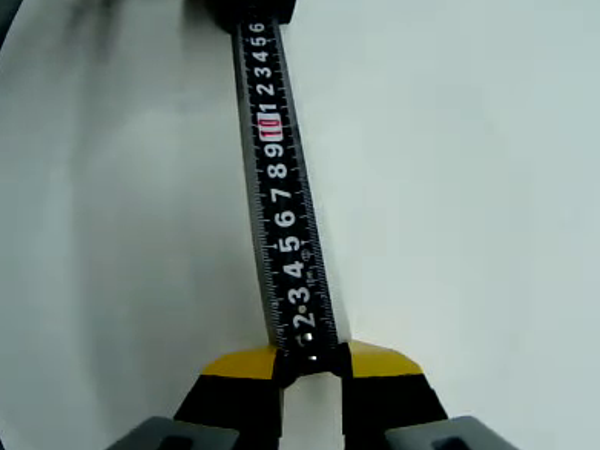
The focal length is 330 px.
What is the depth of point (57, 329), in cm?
12.2
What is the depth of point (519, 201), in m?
0.14
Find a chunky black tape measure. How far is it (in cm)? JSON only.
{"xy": [283, 214], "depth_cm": 11.7}
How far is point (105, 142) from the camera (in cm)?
14.6
